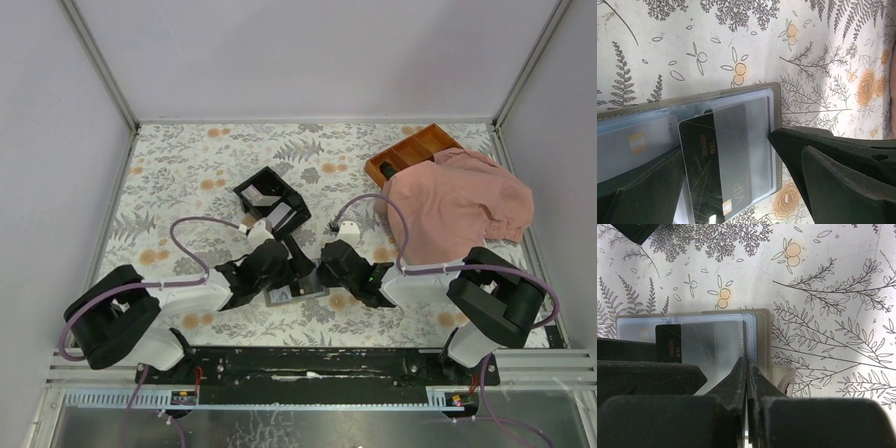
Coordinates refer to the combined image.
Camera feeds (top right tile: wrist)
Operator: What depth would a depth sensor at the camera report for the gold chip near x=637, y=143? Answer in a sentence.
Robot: I'd estimate 5.1 inches.
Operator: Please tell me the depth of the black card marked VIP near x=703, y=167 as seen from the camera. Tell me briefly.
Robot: 5.9 inches or so.
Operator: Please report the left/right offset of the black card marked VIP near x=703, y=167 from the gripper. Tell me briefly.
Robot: Estimate: 1.1 inches left.
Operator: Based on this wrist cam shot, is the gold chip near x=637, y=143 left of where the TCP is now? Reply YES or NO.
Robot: YES
